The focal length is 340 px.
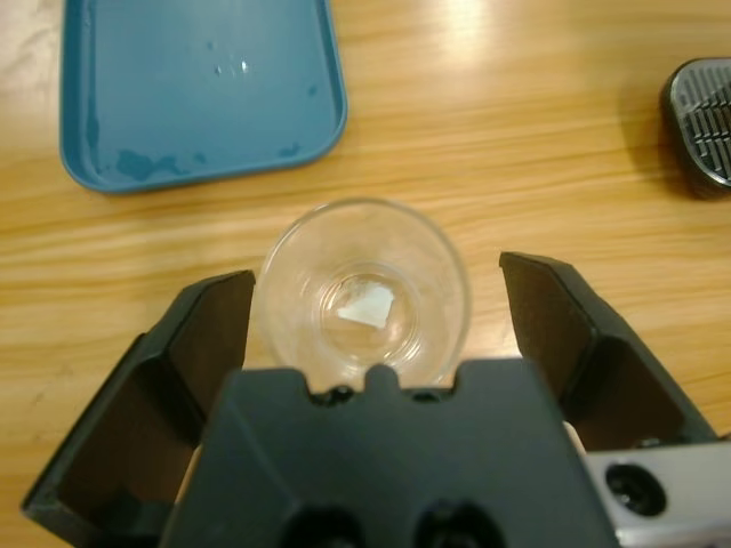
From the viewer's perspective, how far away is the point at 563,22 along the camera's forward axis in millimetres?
222

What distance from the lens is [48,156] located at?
205mm

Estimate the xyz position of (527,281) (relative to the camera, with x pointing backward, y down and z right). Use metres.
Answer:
(-0.106, -0.005, 0.048)

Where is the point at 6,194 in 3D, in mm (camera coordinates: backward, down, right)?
(-202, -63, -227)

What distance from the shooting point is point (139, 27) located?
21.6cm

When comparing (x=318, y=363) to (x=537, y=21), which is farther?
(x=537, y=21)

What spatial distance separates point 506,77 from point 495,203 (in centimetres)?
8.6

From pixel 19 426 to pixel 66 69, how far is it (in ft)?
0.708

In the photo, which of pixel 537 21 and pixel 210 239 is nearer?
pixel 210 239

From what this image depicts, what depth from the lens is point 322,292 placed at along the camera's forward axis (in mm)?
193

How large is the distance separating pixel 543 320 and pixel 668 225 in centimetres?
17.6

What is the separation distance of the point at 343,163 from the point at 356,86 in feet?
0.173

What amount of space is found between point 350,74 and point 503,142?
10.5cm

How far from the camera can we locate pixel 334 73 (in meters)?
0.208

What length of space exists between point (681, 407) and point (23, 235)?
0.998 ft

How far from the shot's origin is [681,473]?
46 mm

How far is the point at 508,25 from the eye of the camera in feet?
0.724

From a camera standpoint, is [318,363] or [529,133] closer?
[318,363]

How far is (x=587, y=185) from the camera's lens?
20.6cm

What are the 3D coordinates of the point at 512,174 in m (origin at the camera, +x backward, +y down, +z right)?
(-0.207, -0.074, 0.085)

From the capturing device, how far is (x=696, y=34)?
0.222 metres
